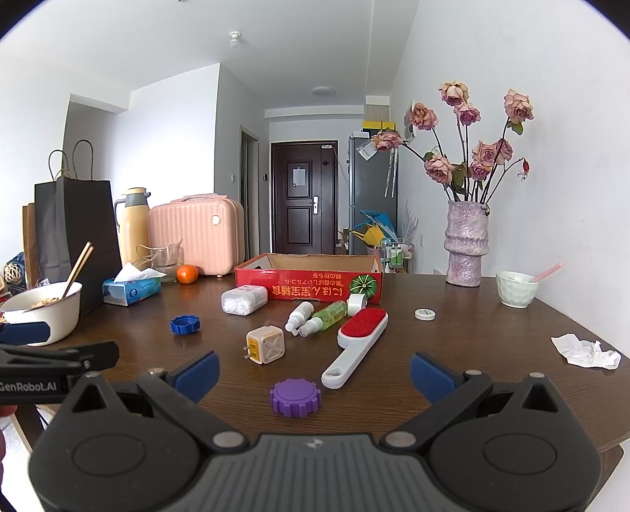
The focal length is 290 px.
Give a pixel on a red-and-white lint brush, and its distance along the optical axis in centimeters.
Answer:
(356, 341), 40.1 centimeters

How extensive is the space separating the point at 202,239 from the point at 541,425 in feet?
2.892

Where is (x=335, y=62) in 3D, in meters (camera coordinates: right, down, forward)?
(0.216, -2.544, 2.659)

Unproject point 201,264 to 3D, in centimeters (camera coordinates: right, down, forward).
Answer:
(-34.8, -6.2, 84.1)

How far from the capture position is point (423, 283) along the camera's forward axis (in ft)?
2.544

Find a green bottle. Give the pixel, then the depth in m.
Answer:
[327,315], 0.489 m

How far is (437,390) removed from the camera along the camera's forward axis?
0.103m

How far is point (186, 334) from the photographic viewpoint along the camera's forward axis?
46.3cm

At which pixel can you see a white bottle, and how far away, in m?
[299, 313], 0.500 m

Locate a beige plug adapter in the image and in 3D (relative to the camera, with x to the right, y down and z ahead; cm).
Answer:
(266, 345), at (-6.6, 8.1, 37.7)

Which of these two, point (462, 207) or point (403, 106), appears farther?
point (403, 106)

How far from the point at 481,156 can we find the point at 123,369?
2.735 ft

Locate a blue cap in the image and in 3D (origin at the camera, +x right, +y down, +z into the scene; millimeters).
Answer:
(184, 325), at (-224, 70, 461)

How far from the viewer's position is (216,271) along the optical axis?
2.774ft

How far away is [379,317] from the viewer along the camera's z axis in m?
0.471

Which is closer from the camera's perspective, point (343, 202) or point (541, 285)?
point (541, 285)

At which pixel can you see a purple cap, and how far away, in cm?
[295,397], 28.6 cm

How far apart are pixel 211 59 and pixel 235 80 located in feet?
2.088

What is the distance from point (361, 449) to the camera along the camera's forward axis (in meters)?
0.053

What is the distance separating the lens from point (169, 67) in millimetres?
2326

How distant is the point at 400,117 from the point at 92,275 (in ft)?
10.062

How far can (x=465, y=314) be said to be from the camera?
54.8 centimetres

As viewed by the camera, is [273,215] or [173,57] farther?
[273,215]
